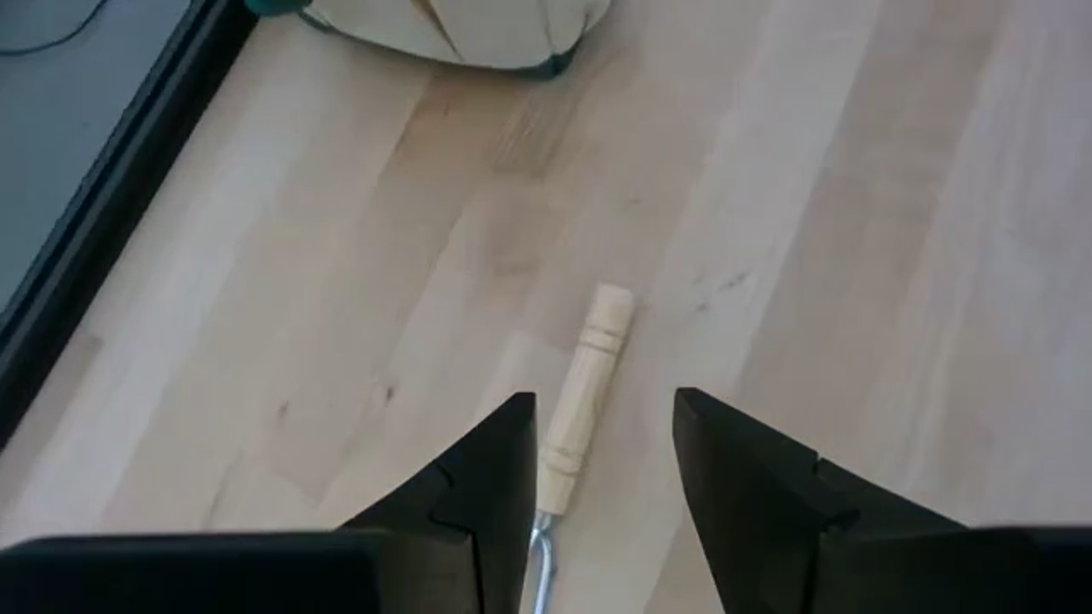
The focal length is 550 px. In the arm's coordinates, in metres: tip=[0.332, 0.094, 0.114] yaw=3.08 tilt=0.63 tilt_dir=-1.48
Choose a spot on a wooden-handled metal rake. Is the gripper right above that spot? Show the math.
Wooden-handled metal rake: at (579, 408)
Where the gripper would land: (609, 438)
Gap right in the picture ≈ -0.012 m
Gap up in the picture ≈ 0.011 m
Picture right, in the arm's axes = (cos(yaw), sin(yaw)) = (cos(3.08), sin(3.08)) = (-0.998, 0.062)
Picture up, in the arm's axes = (-sin(yaw), cos(yaw)) = (-0.062, -0.998)
Move = gap right * picture right + gap up * picture up = -0.012 * (-0.998, 0.062) + 0.011 * (-0.062, -0.998) = (0.011, -0.012) m
New position = tip + move = (0.332, 0.094) + (0.011, -0.012) = (0.343, 0.082) m
Length of the move = sqrt(0.011^2 + (-0.012)^2) = 0.016 m
Lined up (within 0.02 m)? 0.016 < 0.02, so yes
